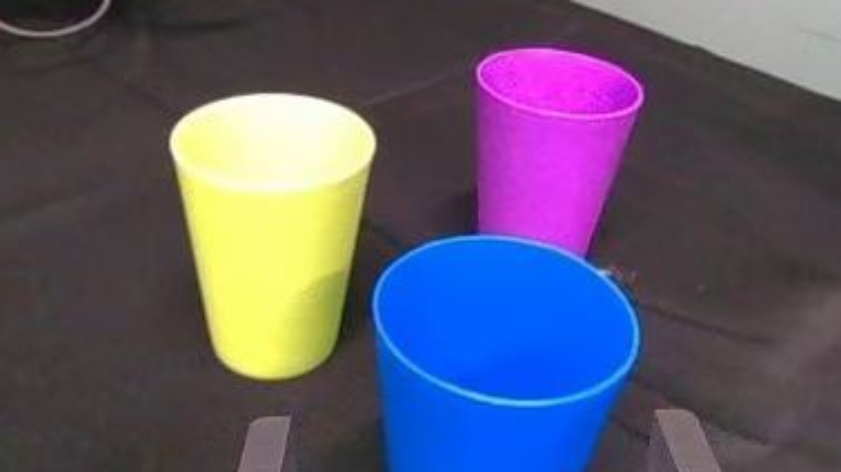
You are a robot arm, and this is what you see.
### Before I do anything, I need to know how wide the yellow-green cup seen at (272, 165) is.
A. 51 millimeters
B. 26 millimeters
A

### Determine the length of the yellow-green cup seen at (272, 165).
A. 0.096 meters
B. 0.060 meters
A

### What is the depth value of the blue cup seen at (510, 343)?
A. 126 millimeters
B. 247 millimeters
B

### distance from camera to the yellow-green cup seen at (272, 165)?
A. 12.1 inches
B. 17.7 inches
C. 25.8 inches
A

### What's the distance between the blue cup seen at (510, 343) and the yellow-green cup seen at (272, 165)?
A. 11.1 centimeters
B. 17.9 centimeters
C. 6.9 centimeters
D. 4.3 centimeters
A

